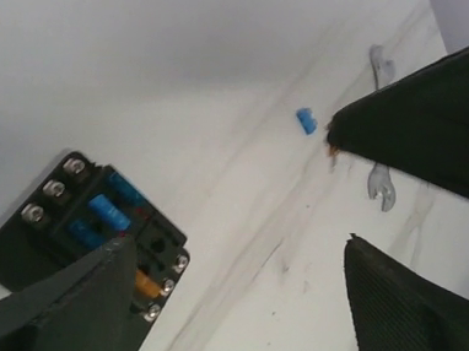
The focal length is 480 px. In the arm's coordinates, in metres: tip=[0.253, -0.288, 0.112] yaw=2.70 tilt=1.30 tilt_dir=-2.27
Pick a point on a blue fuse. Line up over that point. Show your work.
Blue fuse: at (101, 205)
Spot straight below the gripper: (81, 275)
Error right in the picture ≈ -0.007 m, after correcting for the viewing angle (in raw pixels, the point is right of the landing spot)
Error up in the picture ≈ 0.025 m
Picture right, in the arm's axes = (cos(yaw), sin(yaw)) = (cos(2.70), sin(2.70)) = (-0.904, 0.427)
Picture up, in the arm's axes = (-sin(yaw), cos(yaw)) = (-0.427, -0.904)
Move = error right × picture right + error up × picture up = -0.007 × (-0.904, 0.427) + 0.025 × (-0.427, -0.904) = (-0.004, -0.026) m
New position = tip + move = (0.253, -0.288) + (-0.004, -0.026) = (0.249, -0.314) m
Distance to move = √((-0.004)² + (-0.026)²) = 0.026 m
Already lined up (within 0.02 m)? 0.026 ≥ 0.02, so no
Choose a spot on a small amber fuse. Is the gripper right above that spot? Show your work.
Small amber fuse: at (147, 287)
Spot straight below the gripper: (81, 275)
Error right in the picture ≈ 0.018 m
Error up in the picture ≈ -0.007 m
Picture right, in the arm's axes = (cos(yaw), sin(yaw)) = (cos(2.70), sin(2.70)) = (-0.904, 0.427)
Picture up, in the arm's axes = (-sin(yaw), cos(yaw)) = (-0.427, -0.904)
Move = error right × picture right + error up × picture up = 0.018 × (-0.904, 0.427) + (-0.007) × (-0.427, -0.904) = (-0.013, 0.014) m
New position = tip + move = (0.253, -0.288) + (-0.013, 0.014) = (0.240, -0.274) m
Distance to move = √((-0.013)² + 0.014²) = 0.019 m
Lined up (within 0.02 m)? 0.019 < 0.02, so yes
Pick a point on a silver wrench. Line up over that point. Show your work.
Silver wrench: at (379, 183)
Spot straight below the gripper: (81, 275)
Error right in the picture ≈ 0.251 m
Error up in the picture ≈ 0.099 m
Picture right, in the arm's axes = (cos(yaw), sin(yaw)) = (cos(2.70), sin(2.70)) = (-0.904, 0.427)
Picture up, in the arm's axes = (-sin(yaw), cos(yaw)) = (-0.427, -0.904)
Move = error right × picture right + error up × picture up = 0.251 × (-0.904, 0.427) + 0.099 × (-0.427, -0.904) = (-0.269, 0.018) m
New position = tip + move = (0.253, -0.288) + (-0.269, 0.018) = (-0.016, -0.270) m
Distance to move = √((-0.269)² + 0.018²) = 0.270 m
Already lined up (within 0.02 m)? 0.270 ≥ 0.02, so no
